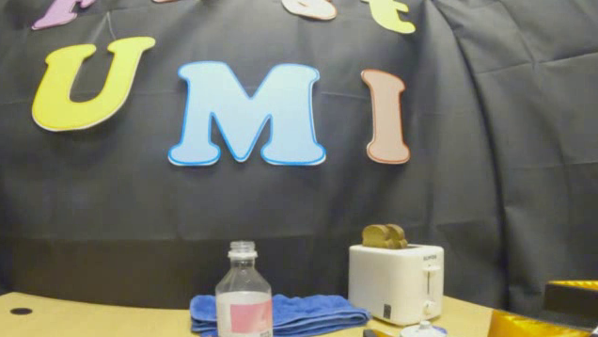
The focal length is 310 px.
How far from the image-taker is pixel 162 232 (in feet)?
1.929

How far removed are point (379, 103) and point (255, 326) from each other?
68.3 cm

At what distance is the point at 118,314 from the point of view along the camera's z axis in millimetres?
477

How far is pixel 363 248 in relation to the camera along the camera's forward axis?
55.9 centimetres

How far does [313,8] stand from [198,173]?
65.0 centimetres

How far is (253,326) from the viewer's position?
24.7cm

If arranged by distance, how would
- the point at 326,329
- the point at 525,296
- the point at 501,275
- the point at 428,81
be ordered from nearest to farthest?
the point at 326,329, the point at 525,296, the point at 501,275, the point at 428,81

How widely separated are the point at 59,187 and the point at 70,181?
39 millimetres

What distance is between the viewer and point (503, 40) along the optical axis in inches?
28.52

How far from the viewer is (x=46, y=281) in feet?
1.628

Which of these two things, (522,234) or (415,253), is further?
(522,234)

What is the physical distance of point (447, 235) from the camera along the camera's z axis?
28.14 inches

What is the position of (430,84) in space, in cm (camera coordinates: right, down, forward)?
(39.2, -29.8, 81.5)

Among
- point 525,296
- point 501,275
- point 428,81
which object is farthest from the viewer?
point 428,81

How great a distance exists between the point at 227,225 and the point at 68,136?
48.7 centimetres

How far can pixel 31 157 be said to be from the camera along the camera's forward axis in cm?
55.4

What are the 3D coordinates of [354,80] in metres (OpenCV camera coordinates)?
(0.149, -0.269, 0.762)

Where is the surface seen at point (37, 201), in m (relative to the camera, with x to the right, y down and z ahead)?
(-0.650, 0.063, 0.534)

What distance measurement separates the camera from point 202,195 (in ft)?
2.046

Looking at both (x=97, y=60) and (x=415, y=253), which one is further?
(x=97, y=60)

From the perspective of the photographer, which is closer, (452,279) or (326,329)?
(326,329)

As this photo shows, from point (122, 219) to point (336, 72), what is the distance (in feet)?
2.171

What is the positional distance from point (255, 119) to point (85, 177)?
43.6 centimetres
